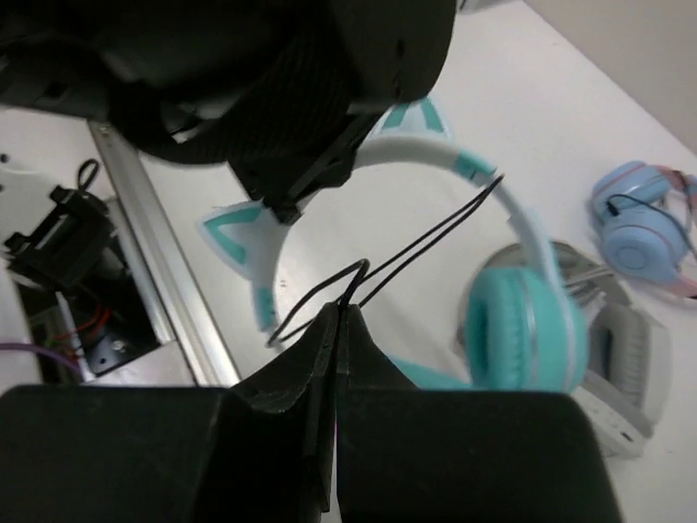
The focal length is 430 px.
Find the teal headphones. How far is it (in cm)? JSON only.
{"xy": [523, 316], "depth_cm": 22.0}
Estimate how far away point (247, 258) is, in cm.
25.3
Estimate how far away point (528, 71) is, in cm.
67.1
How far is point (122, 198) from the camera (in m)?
0.528
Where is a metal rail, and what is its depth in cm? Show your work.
Location: (163, 272)
Endpoints: (146, 260), (178, 246)
Apparent size = sqrt((178 - 146)**2 + (260 - 246)**2) = 35 px
Real size ~ 3.8 cm
Distance = focal length * real size / apparent size = 430 * 3.8 / 35 = 46.7 cm
